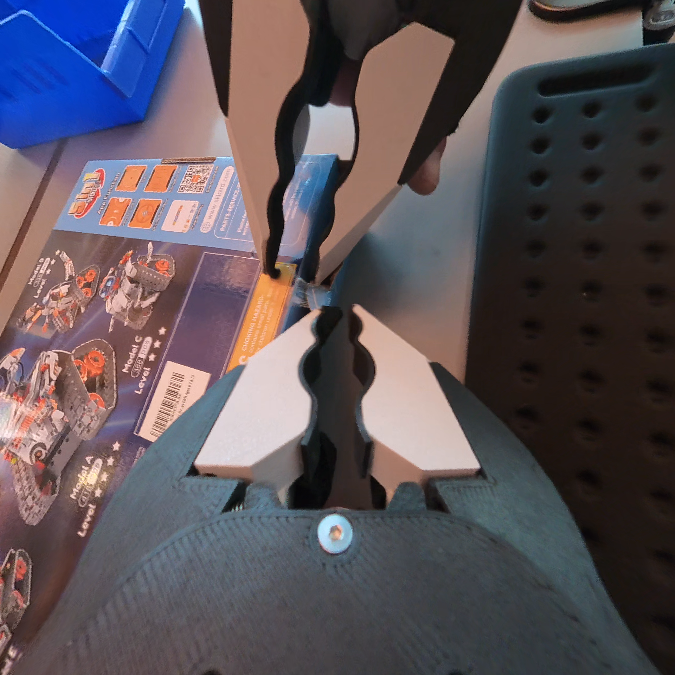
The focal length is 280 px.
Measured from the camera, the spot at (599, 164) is 6 in away.
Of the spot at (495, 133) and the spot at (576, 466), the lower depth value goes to the spot at (576, 466).
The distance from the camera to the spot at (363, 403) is 3 in.
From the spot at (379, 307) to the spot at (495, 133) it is 5 in.
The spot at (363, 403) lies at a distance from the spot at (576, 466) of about 4 in.
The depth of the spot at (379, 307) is 7 in.
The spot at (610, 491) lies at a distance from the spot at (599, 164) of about 6 in.
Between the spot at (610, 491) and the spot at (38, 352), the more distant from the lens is the spot at (38, 352).
